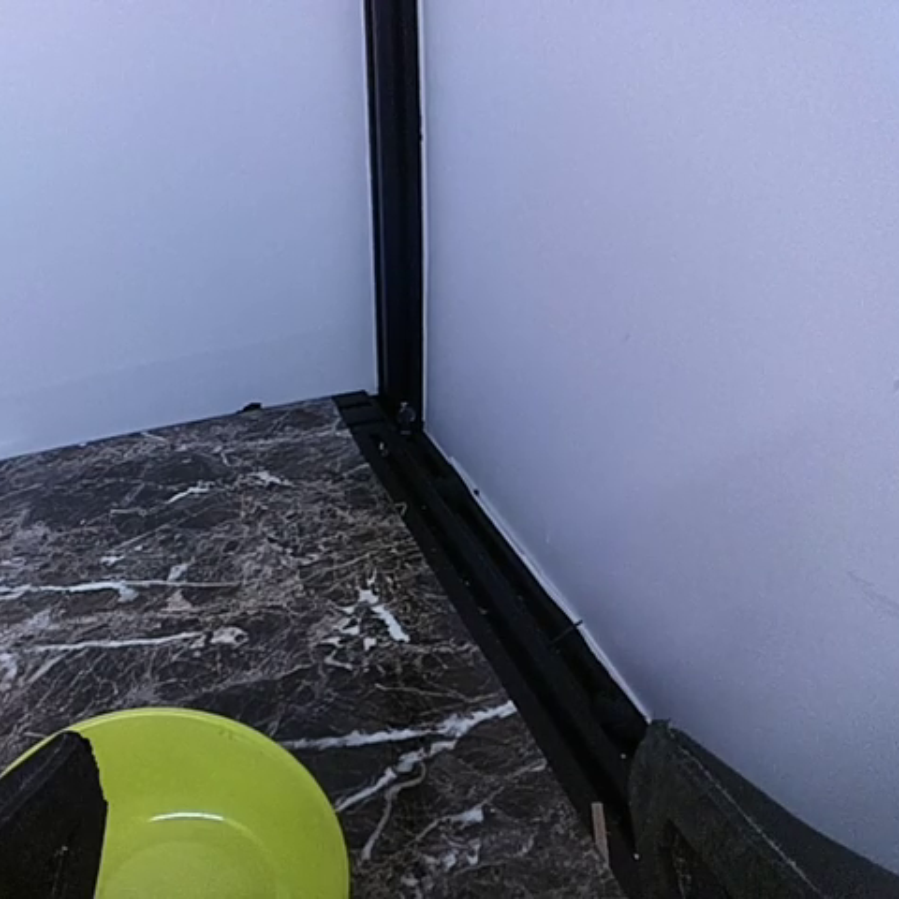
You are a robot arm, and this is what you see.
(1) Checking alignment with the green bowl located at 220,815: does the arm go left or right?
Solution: left
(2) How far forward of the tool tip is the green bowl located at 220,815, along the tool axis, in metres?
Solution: about 0.047m
